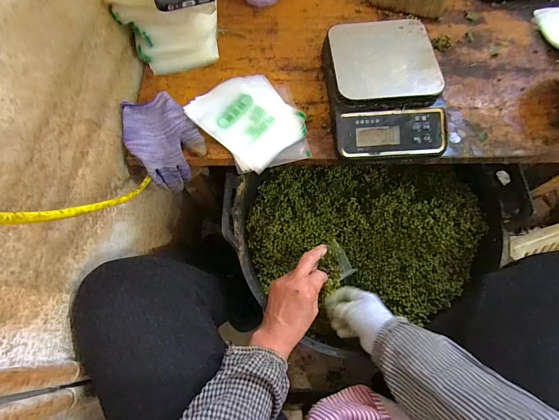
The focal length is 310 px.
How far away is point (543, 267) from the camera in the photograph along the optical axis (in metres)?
0.37

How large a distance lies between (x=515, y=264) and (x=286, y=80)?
0.41 m

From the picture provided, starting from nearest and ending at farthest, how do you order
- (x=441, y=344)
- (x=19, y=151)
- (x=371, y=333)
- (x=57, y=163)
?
(x=19, y=151)
(x=57, y=163)
(x=441, y=344)
(x=371, y=333)

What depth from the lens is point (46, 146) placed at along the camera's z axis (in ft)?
1.01

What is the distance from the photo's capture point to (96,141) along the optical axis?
39.1 cm

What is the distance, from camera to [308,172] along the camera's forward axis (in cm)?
68.2

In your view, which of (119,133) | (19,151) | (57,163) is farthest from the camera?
(119,133)

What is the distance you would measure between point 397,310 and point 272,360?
286 mm

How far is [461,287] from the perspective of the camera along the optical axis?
534mm

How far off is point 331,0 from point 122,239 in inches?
21.44

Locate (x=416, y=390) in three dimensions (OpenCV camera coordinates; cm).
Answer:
(15.2, 20.0, 34.5)

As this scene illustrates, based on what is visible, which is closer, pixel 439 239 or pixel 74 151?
pixel 74 151

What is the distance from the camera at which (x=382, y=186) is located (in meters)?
0.64

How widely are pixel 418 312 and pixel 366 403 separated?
201mm

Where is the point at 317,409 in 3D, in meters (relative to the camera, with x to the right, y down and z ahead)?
(0.047, 0.244, 0.378)

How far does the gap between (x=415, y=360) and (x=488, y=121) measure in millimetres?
353

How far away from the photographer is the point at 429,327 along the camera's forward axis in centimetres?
51.9

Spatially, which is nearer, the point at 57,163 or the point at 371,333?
the point at 57,163

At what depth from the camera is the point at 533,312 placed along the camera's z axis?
365 millimetres

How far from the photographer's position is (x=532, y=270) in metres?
0.38

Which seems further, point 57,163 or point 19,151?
point 57,163

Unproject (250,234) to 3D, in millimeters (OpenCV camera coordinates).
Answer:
(-53, 46, 566)

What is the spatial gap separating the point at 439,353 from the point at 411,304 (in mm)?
183
